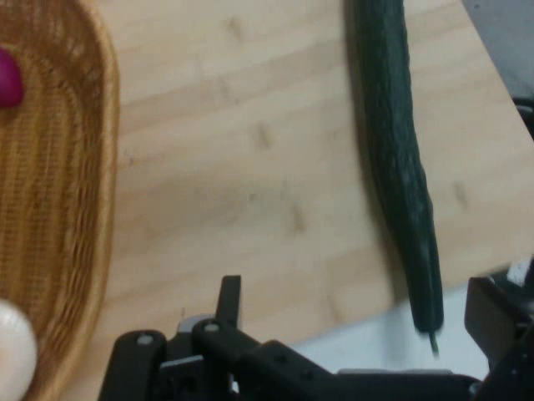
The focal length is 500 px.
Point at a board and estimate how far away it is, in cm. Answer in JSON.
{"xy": [250, 166], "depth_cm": 39.2}
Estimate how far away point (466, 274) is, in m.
0.371
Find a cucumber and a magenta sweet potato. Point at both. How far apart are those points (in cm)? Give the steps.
Cucumber: at (401, 159), depth ≈ 36.2 cm
Magenta sweet potato: at (9, 80), depth ≈ 37.7 cm
Gap across the image ≈ 29.3 cm
Depth gap = 37.7 − 36.2 = 1.5 cm
Distance = √(gap across the image² + depth gap²) = √(29.3² + 1.5²) = 29.3 cm
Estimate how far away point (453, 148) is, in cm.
39.7
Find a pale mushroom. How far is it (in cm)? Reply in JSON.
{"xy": [16, 347], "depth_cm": 30.0}
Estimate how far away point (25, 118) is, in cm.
39.3
